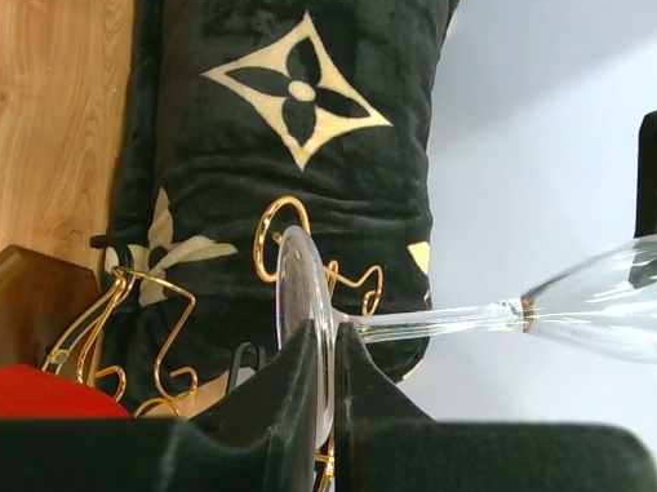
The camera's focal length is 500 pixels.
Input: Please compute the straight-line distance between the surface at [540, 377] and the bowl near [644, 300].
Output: Approximately 53.3 centimeters.
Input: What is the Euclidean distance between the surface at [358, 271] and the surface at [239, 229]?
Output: Approximately 12.2 centimeters.
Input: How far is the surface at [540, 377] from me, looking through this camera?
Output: Approximately 65.7 centimeters.
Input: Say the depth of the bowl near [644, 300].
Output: Approximately 17.7 centimeters.
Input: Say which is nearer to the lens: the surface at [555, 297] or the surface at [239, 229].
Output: The surface at [555, 297].
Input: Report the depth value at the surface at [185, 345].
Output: Approximately 49.1 centimeters.
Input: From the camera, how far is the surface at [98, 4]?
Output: Approximately 50.1 centimeters.
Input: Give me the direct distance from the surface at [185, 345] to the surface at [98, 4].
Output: Approximately 34.0 centimeters.
